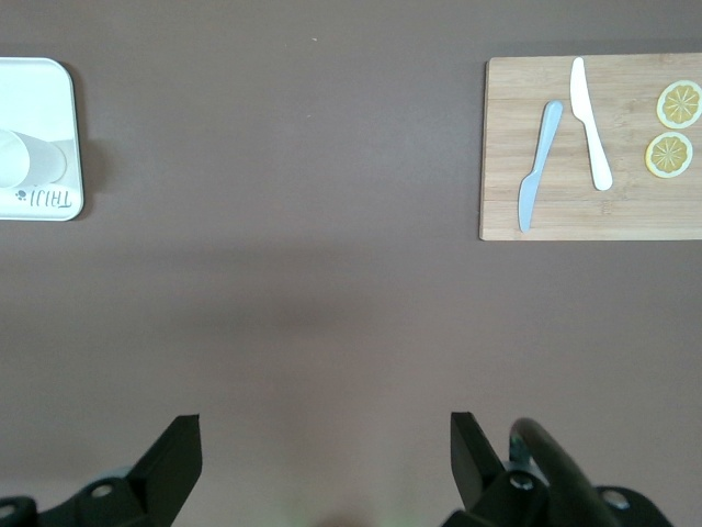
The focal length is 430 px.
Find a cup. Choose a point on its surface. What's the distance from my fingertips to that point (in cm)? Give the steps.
Where the fingertips would meet: at (325, 419), depth ≈ 16.4 cm
Cup: at (27, 159), depth ≈ 54.7 cm
Ahead = object depth - fingertip depth = 54.7 - 16.4 = 38.3 cm
Right of the fingertips ≈ -41.3 cm
Down from the fingertips ≈ -19.7 cm
Total distance = sqrt(ahead^2 + right^2 + down^2) = sqrt(38.3^2 + (-41.3)^2 + (-19.7)^2) = 59.7 cm
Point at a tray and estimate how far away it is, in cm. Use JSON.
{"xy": [44, 89], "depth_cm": 58.3}
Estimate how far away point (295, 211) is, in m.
0.604
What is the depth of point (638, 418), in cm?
63.9
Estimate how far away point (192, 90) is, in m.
0.581
